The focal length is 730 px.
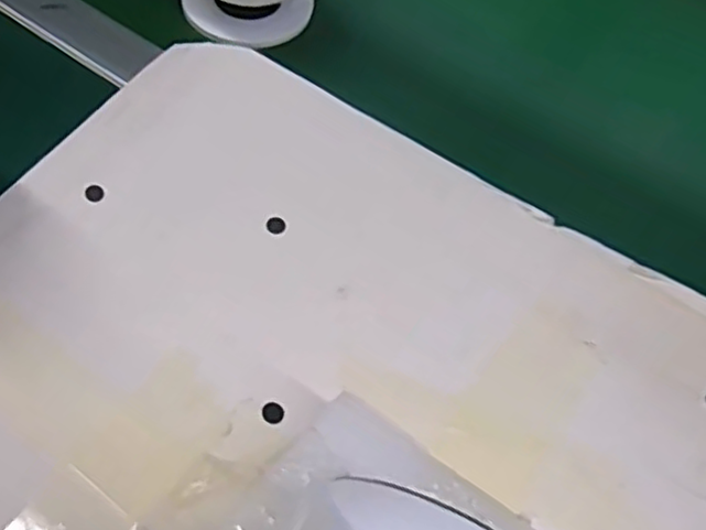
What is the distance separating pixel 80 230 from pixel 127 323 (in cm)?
6.2

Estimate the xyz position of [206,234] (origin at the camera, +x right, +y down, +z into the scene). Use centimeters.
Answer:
(-8.0, -1.7, 39.3)

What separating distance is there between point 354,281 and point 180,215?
0.332 feet

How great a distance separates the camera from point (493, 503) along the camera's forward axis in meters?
0.305

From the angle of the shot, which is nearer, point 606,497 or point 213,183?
point 606,497

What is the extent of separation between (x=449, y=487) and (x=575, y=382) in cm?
11.3

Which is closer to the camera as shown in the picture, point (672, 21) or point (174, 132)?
point (174, 132)

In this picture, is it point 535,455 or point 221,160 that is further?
point 221,160

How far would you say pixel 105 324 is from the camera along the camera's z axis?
0.354m

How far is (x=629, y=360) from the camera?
1.306 ft

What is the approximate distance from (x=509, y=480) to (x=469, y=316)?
8.2cm

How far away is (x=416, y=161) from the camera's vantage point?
0.417m

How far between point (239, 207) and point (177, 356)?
96 millimetres

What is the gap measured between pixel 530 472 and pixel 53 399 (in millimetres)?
225

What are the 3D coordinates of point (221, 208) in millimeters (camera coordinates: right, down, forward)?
(-73, -31, 402)

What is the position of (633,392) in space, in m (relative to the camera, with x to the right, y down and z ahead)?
(0.132, 0.063, 0.391)

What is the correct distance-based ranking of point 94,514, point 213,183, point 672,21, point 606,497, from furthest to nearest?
point 672,21, point 213,183, point 606,497, point 94,514

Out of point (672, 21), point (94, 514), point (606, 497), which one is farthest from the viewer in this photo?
point (672, 21)

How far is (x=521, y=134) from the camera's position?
1.246 metres

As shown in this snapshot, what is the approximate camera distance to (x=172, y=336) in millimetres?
356

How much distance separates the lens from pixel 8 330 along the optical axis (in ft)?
1.126

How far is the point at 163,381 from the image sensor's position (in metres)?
0.341

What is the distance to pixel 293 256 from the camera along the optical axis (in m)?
0.393
